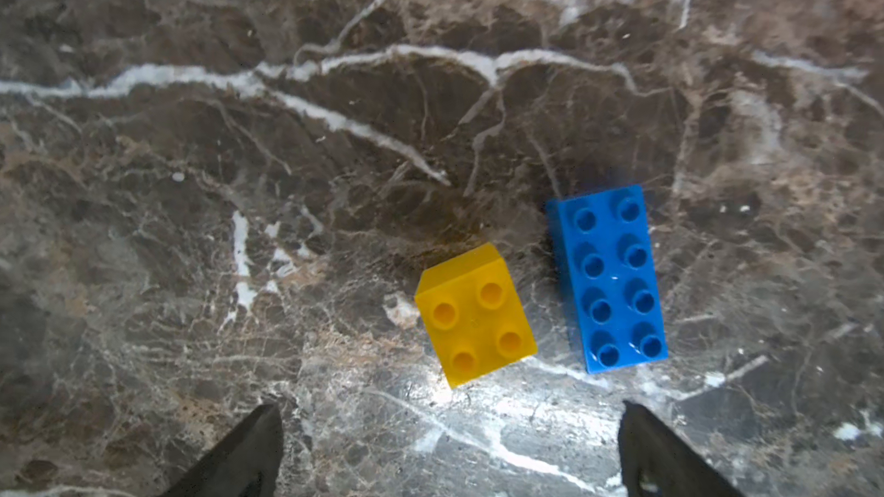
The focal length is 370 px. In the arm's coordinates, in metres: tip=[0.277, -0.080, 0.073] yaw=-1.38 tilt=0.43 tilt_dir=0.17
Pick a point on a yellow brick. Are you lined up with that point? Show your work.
Yellow brick: pixel (475, 322)
Spot straight below the gripper: (449, 379)
Error right in the image ≈ 0.009 m
Error up in the image ≈ 0.019 m
Image right, in the arm's axes = (cos(yaw), sin(yaw)) = (cos(-1.38), sin(-1.38)) = (0.190, -0.982)
Image up, in the arm's axes = (-sin(yaw), cos(yaw)) = (0.982, 0.190)
Move = error right × image right + error up × image up = 0.009 × (0.190, -0.982) + 0.019 × (0.982, 0.190) = (0.020, -0.005) m
Target = tip + move = (0.277, -0.080) + (0.020, -0.005) = (0.297, -0.085) m
Length of the move = √(0.020² + (-0.005)²) = 0.021 m
Lined up (within 0.02 m)? 0.021 ≥ 0.02, so no
